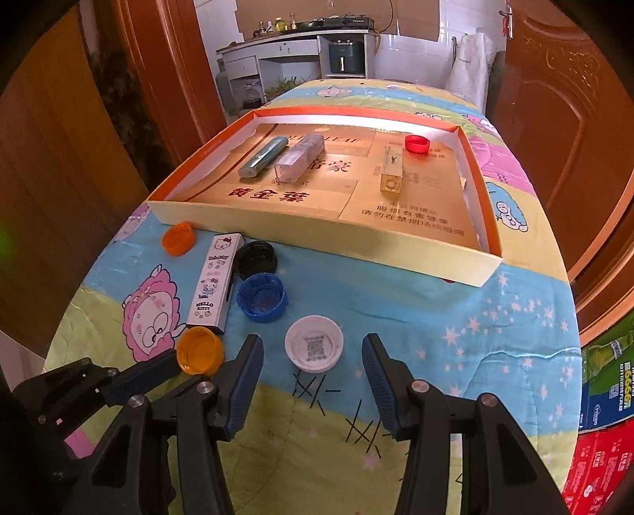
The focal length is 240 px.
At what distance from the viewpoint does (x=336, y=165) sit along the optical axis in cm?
22.7

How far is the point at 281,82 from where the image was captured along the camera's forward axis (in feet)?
4.998

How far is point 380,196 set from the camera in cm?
18.9

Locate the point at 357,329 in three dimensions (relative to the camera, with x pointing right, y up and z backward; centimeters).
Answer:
(2.4, -3.1, -13.6)

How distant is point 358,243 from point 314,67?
206.0 cm

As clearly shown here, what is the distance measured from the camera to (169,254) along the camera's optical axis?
185 millimetres

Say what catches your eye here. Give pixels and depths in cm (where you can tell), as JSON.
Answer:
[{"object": "clear box", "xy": [300, 158]}, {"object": "red cap", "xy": [416, 143], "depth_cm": 24.1}, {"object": "white cap", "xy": [315, 347], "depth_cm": 12.8}, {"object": "gold box", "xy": [392, 174], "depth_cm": 18.1}, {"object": "teal tube", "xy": [264, 156], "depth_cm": 23.4}]

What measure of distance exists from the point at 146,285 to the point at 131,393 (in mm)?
104

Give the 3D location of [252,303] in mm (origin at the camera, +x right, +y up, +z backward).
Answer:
(-40, -17, -149)

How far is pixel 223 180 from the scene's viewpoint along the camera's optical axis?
0.235 metres

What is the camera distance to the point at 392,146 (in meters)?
0.247

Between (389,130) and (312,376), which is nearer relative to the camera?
(312,376)

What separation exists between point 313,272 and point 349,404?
0.086 meters

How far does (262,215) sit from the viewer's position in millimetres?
157

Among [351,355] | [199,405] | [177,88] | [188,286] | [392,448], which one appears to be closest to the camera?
[199,405]

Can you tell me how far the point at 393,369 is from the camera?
0.285 ft

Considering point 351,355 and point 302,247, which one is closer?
point 351,355

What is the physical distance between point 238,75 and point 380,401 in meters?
2.243
